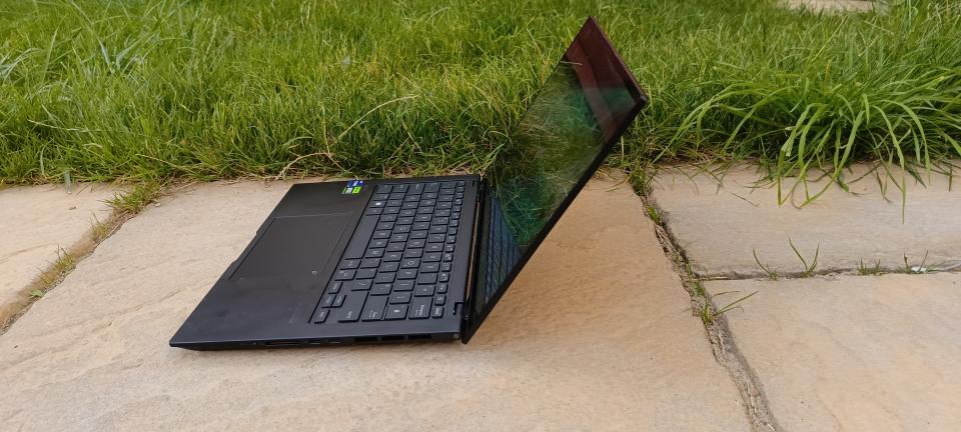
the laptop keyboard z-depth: 79.2 cm
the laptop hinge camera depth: 76.3 cm
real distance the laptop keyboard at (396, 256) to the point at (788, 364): 34.9 cm
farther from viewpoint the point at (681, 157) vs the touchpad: The point at (681, 157)
